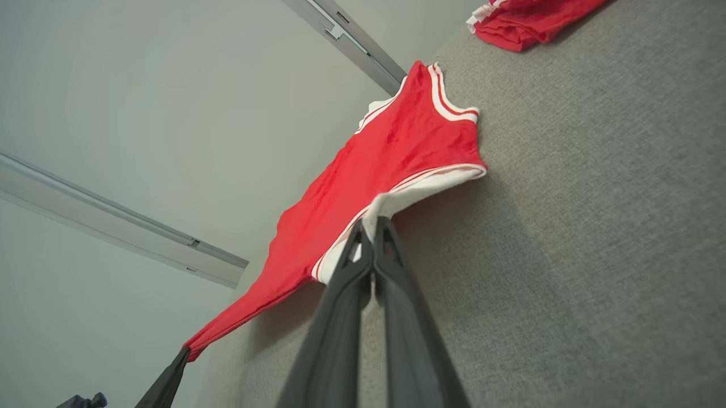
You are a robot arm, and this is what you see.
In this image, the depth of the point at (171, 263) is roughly 36in.
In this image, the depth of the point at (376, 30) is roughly 25in.
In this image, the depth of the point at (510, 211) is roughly 7in.
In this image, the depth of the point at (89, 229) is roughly 32in.
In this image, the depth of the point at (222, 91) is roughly 27in.
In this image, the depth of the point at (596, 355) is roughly 5in.
